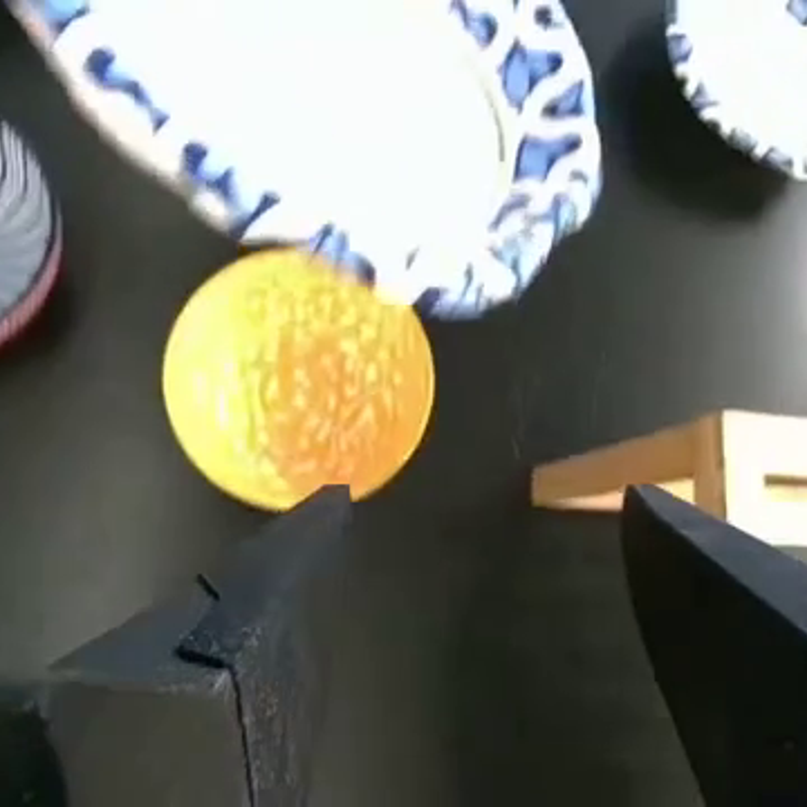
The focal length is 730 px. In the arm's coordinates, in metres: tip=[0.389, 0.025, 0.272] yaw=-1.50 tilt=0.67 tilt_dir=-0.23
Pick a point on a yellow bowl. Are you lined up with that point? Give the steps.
Yellow bowl: pixel (297, 382)
Going straight down, the gripper lands at: (333, 585)
Offset right in the image ≈ -0.024 m
Offset up in the image ≈ 0.100 m
Image right, in the arm's axes = (cos(yaw), sin(yaw)) = (cos(-1.50), sin(-1.50)) = (0.071, -0.997)
Image up, in the arm's axes = (-sin(yaw), cos(yaw)) = (0.997, 0.071)
Move = offset right * image right + offset up * image up = -0.024 * (0.071, -0.997) + 0.100 * (0.997, 0.071) = (0.098, 0.031) m
New position = tip + move = (0.389, 0.025) + (0.098, 0.031) = (0.487, 0.056) m
Distance to move = sqrt(0.098^2 + 0.031^2) = 0.103 m
Lined up (within 0.02 m)? 0.103 >= 0.02, so no
